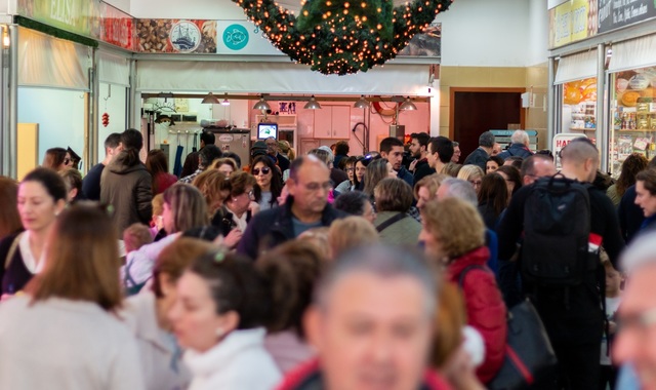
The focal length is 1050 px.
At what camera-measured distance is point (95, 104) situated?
1510 centimetres

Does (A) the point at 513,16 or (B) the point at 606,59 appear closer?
(B) the point at 606,59

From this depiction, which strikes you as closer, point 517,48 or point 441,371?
point 441,371

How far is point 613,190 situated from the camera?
30.9ft

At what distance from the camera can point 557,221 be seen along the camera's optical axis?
225 inches

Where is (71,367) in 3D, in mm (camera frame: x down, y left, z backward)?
(521, 774, -3156)

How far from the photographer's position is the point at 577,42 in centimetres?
1591

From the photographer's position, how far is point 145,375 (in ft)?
11.9

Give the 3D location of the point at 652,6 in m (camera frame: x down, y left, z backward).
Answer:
(-2.16, -3.72, -12.00)

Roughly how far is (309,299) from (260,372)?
0.25m

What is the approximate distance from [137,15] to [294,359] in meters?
17.9

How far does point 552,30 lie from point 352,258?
53.8ft

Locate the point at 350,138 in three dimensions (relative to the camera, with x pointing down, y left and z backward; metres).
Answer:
(-1.36, -0.53, -25.08)

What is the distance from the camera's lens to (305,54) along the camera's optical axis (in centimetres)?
1387

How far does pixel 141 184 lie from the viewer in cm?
865

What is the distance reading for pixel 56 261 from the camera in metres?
3.24

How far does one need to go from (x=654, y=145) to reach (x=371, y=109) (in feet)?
40.1

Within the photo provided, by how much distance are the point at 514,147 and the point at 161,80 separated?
24.0 ft

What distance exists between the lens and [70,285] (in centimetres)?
322

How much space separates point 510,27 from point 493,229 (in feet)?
46.6

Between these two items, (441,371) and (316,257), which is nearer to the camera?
(441,371)

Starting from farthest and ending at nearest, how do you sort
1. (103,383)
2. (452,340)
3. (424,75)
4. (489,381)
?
(424,75) → (489,381) → (103,383) → (452,340)

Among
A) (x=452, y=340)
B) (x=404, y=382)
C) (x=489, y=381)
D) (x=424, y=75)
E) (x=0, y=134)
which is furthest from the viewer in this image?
(x=424, y=75)
